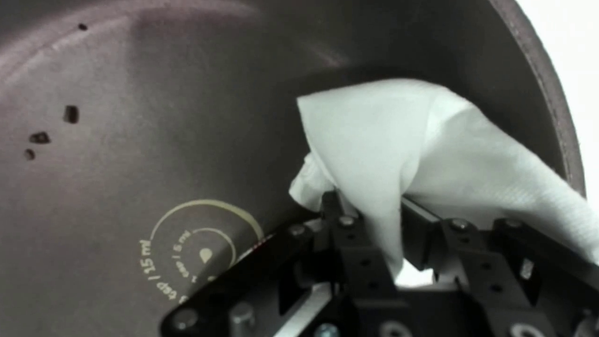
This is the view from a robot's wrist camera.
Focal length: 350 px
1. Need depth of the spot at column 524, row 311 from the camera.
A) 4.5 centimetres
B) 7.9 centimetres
B
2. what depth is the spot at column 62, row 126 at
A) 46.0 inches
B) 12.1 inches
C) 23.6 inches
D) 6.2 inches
D
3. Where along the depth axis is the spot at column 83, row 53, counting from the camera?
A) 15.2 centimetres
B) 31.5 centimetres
A
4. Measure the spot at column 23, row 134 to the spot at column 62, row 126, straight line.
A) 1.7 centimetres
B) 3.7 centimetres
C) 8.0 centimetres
A
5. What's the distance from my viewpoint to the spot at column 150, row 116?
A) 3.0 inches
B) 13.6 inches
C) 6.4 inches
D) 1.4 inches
C
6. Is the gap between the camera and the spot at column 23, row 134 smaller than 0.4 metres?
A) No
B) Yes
B
